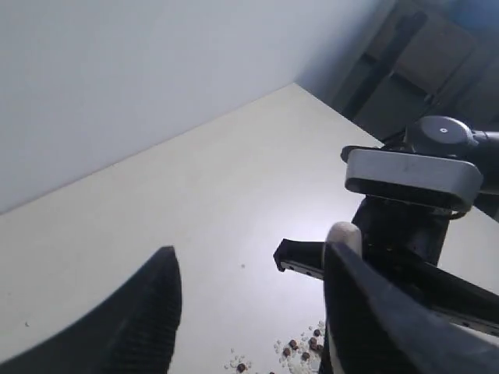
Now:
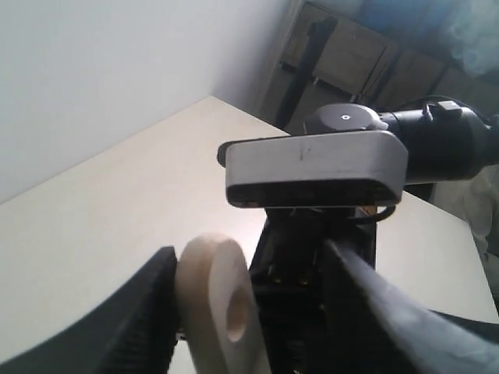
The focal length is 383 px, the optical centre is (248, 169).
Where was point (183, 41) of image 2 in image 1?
[284, 33]
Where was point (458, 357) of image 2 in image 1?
on the gripper
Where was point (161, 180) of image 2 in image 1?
[246, 158]
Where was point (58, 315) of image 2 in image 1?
hidden
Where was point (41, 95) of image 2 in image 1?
[173, 76]
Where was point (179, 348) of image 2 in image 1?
[255, 302]
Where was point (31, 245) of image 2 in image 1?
[147, 197]
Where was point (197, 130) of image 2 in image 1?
[279, 115]
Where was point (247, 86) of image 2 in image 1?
[327, 75]
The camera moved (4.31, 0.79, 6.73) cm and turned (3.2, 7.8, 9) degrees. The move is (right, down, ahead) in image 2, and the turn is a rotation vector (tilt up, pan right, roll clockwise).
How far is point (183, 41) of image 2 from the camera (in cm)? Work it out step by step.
Match in image 1: (284, 33)
Lens distortion: small
Corrected for the turn = (284, 33) rotated by (-3.2, -7.8, -9) degrees = (212, 57)
Shift in x = 212 − 183 = 29 px
Pixels from centre = 212 − 248 = -36 px
Depth = (focal length × move right − pixels from centre × move ahead) ÷ shift = (383 × 4.31 − (-36) × 6.73) ÷ 29 = (1650.73 − (-242.28)) ÷ 29 = 1893.01 ÷ 29 = 65.3 cm
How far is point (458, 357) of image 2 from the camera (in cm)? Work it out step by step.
Match in image 1: it moves with the camera, so can't triangulate
Depth by eye ≈ 6.1 cm
